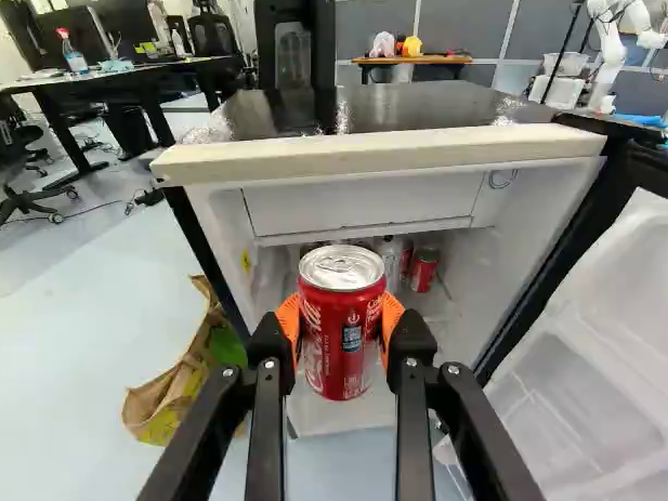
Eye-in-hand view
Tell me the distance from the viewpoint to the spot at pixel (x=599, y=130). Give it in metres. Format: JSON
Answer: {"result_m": 0.251}
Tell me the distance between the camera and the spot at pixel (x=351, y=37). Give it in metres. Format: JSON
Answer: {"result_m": 2.763}
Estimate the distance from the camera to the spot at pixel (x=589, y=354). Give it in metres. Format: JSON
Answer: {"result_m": 0.260}
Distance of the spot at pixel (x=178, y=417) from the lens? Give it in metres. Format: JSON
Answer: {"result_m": 0.631}
